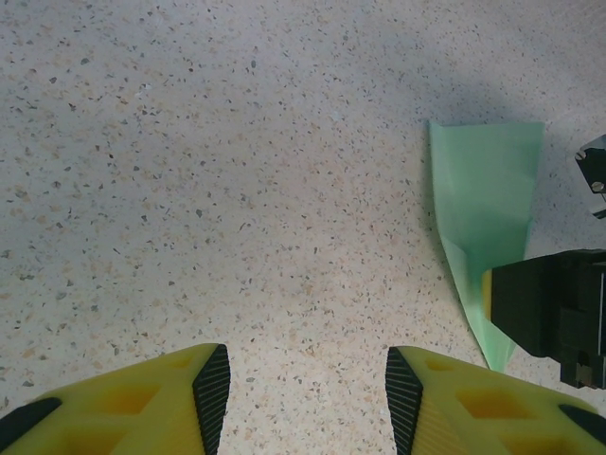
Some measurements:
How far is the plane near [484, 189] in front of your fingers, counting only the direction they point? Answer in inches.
8.9 in.

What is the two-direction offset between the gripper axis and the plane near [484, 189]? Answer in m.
0.148 m right, 0.040 m down.

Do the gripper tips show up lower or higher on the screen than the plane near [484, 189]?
Lower.

